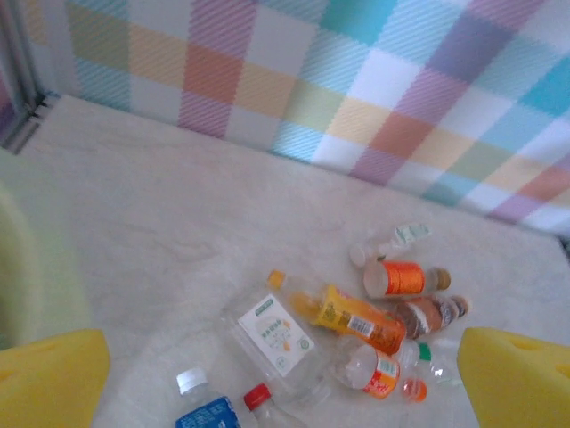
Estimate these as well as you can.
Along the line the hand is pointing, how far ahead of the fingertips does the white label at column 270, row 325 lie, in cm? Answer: 26.6 cm
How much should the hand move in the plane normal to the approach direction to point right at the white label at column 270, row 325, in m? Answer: 0.012 m left; 0.245 m down
